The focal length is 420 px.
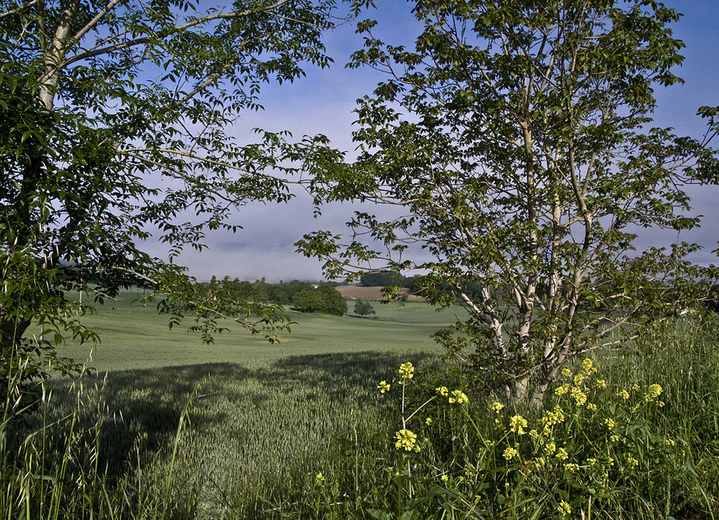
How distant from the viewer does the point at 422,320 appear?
56024mm

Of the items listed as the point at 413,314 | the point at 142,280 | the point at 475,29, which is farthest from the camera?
the point at 413,314

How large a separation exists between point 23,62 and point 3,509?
366cm

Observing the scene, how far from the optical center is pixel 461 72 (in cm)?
628

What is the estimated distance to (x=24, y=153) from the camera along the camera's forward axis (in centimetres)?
386

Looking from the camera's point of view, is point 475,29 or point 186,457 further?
point 475,29

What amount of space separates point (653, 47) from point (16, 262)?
22.9ft

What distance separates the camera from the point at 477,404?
599cm

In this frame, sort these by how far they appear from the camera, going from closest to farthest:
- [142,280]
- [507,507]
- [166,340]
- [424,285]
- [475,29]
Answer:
[507,507] < [142,280] < [424,285] < [475,29] < [166,340]

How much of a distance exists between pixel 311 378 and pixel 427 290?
22.4 ft

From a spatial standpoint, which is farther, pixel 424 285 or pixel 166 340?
pixel 166 340

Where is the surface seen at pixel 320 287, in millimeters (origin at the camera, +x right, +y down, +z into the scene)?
(-5113, 3631, 54821)

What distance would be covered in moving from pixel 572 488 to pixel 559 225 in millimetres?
4210

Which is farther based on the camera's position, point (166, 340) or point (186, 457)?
point (166, 340)

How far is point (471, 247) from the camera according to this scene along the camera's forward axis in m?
5.69

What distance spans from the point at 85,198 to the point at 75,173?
45 centimetres

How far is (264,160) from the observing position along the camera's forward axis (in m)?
5.34

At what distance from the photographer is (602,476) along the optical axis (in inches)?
103

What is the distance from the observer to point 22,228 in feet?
12.5

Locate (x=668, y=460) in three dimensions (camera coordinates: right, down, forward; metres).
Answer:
(2.11, 1.38, 2.87)

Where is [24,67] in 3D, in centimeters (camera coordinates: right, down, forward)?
(-280, -161, 351)

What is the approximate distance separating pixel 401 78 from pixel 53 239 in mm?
5306

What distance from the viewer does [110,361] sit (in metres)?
16.4
